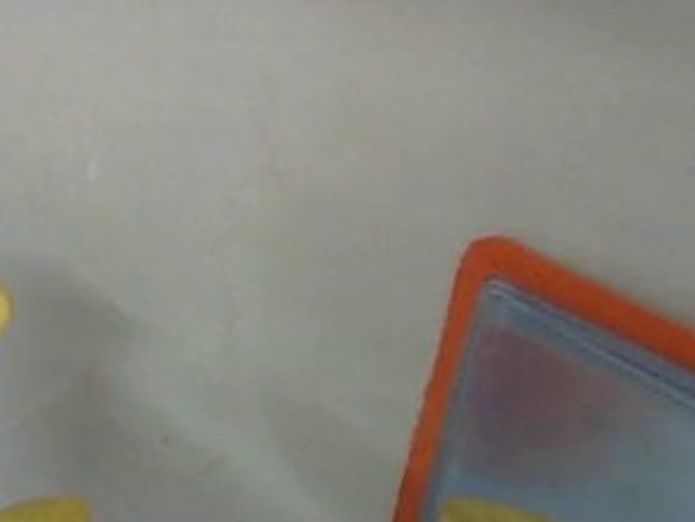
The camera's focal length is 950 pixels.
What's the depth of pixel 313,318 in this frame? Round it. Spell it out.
Eighteen centimetres
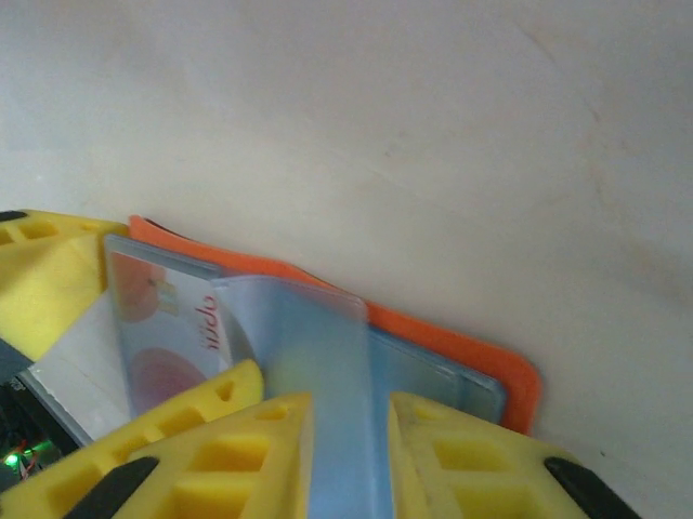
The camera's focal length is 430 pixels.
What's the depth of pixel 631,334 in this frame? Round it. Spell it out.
Eight centimetres
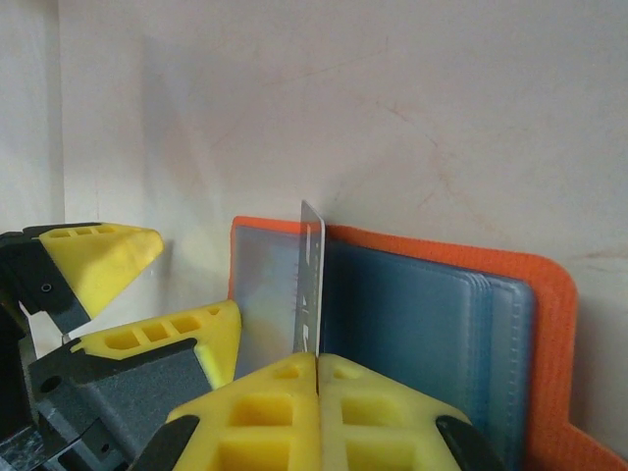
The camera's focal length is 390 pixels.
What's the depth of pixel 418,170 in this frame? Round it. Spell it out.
Eleven centimetres
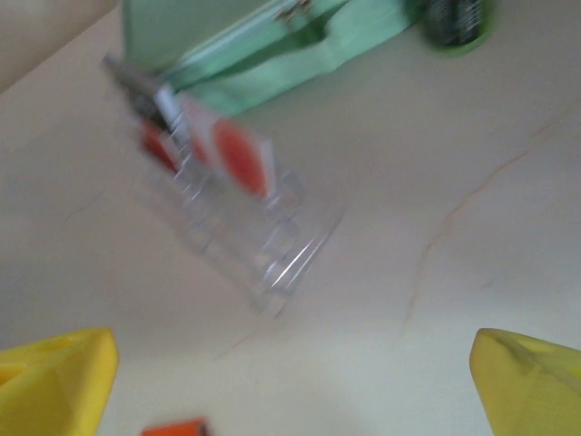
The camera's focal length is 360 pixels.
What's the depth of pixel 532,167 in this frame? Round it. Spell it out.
Twenty-two centimetres
